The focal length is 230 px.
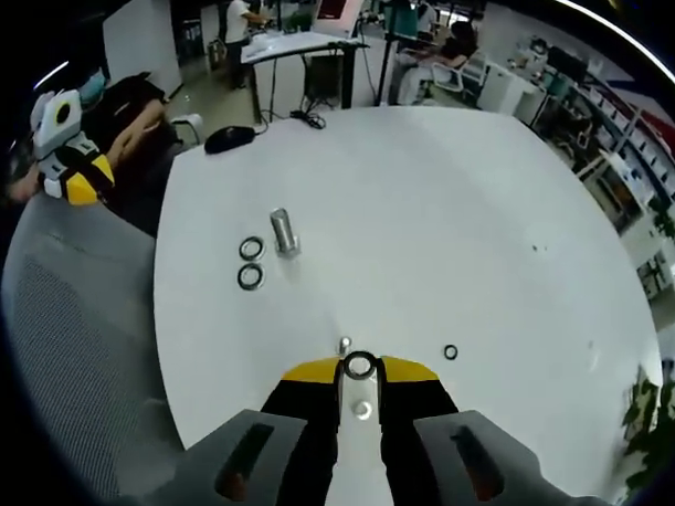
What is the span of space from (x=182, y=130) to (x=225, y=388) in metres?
1.642

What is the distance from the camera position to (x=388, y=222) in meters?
0.318

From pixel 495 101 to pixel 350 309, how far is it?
3.556 metres

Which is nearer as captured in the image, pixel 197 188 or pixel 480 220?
pixel 480 220

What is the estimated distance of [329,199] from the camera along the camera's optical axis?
0.338 m

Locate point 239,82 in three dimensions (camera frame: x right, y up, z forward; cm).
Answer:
(-146.9, 247.3, 251.0)

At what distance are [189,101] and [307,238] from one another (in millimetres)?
3854

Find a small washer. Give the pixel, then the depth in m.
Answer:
(451, 351), 0.226 m

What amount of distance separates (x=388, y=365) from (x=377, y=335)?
14.9 centimetres

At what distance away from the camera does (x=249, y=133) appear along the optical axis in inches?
16.42

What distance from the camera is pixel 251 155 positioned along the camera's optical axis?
39.9 centimetres

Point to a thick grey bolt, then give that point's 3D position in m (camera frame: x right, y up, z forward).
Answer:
[284,231], at (-0.057, 0.023, 0.249)

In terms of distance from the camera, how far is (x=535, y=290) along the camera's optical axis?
0.262 meters

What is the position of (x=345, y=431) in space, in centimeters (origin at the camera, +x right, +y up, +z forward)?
(0.5, -17.9, 18.5)

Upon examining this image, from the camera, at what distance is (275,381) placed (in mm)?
211

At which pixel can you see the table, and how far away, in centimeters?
(356, 234), 30.6 centimeters

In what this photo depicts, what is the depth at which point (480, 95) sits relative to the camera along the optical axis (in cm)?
232.9

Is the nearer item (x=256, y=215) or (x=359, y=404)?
(x=359, y=404)

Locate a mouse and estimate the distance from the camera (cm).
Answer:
(233, 138), 40.5 cm

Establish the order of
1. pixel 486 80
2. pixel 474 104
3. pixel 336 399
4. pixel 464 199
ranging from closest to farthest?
pixel 336 399
pixel 464 199
pixel 486 80
pixel 474 104

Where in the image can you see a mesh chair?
[69,323]

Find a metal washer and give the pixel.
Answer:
(360, 365)

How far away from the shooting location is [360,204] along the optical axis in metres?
0.333
